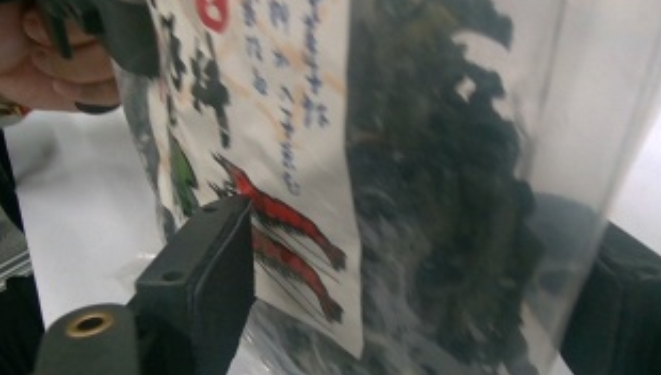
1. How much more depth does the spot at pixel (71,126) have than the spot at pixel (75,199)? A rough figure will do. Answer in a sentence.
Taking the spot at pixel (75,199) as the reference, the spot at pixel (71,126) is farther away by 7 cm.
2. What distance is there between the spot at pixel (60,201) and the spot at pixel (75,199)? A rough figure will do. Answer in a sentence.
The 3D distance between the spot at pixel (60,201) and the spot at pixel (75,199) comes to 1 cm.
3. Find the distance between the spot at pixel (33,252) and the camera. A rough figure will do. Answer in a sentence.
Measured from the camera, the spot at pixel (33,252) is 25 cm away.
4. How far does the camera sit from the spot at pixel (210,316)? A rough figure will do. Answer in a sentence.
The spot at pixel (210,316) appears at a camera distance of 8 cm.
